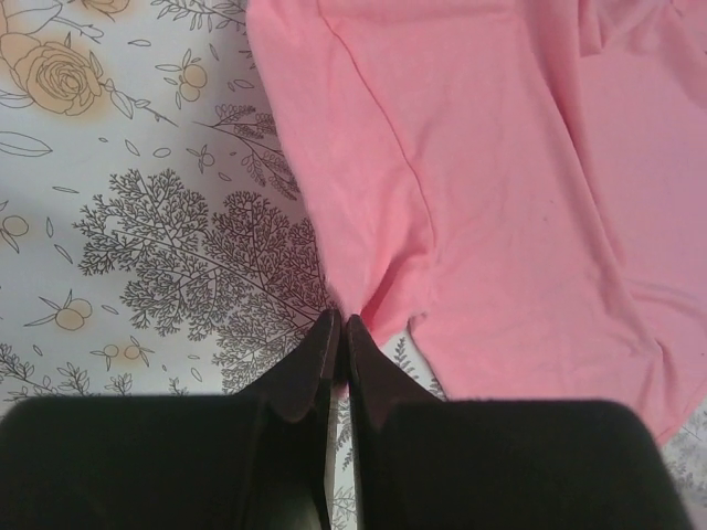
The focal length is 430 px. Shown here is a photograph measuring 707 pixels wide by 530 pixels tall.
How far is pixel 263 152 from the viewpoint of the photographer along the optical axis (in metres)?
0.213

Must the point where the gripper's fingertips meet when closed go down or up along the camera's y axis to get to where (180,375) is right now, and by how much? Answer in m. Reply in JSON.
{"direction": "down", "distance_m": 0.035}

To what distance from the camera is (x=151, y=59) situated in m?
0.183

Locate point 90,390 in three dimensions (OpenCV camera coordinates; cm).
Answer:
(-11.7, 5.6, 19.7)

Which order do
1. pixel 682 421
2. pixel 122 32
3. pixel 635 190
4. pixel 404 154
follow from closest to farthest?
pixel 122 32 < pixel 404 154 < pixel 635 190 < pixel 682 421

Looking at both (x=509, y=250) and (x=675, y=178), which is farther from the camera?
(x=675, y=178)

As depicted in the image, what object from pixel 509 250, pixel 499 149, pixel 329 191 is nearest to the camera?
pixel 329 191

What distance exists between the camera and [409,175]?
25.4cm

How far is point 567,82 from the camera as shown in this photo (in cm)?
28.7

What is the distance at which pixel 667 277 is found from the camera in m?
0.421

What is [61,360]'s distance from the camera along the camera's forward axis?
189mm

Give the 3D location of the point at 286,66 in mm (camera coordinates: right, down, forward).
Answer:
(-27, -94, 199)

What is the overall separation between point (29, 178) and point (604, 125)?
0.372m

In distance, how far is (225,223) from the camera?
211 mm

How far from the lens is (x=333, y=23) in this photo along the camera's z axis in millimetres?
214

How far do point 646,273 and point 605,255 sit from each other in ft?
0.269

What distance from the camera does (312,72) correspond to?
0.689 ft

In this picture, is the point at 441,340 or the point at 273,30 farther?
the point at 441,340

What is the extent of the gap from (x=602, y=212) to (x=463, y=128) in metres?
0.166

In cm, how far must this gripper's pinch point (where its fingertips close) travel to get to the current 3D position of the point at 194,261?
9.4

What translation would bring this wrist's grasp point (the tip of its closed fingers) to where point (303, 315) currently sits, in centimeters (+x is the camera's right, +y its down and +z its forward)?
(-2.2, 0.8, 9.1)

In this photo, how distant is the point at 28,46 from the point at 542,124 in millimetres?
293

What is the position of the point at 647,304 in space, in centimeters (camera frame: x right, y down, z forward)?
(29.2, 3.4, 41.3)

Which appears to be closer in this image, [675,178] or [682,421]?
[675,178]

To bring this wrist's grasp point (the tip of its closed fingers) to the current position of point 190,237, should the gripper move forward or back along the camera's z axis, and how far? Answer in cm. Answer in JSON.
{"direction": "forward", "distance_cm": 5.5}

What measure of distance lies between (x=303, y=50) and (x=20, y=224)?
144 millimetres

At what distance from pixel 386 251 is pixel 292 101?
3.81 inches
